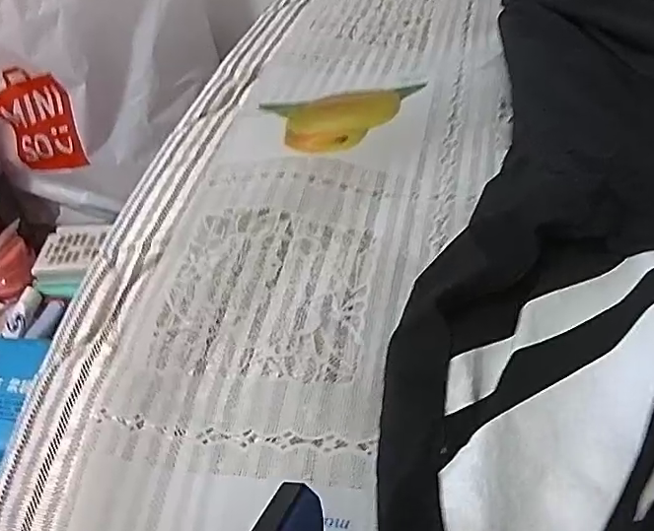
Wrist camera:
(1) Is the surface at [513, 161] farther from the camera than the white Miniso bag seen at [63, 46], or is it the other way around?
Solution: The white Miniso bag seen at [63, 46].
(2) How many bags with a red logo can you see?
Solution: Just one
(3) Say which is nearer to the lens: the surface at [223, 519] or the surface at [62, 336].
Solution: The surface at [223, 519].
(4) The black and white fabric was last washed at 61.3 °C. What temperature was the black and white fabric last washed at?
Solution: 61.3 °C
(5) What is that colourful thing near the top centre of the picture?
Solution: It looks like a picture of yellow fruit with green leaves.
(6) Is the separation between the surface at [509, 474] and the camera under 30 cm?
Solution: Yep.
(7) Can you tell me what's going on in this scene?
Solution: A pale striped surface with lacy patterns fills the middle of the view, with black and white fabric lying over its right side. To the left there is a white bag with a red logo, along with a jumble of small colourful items.
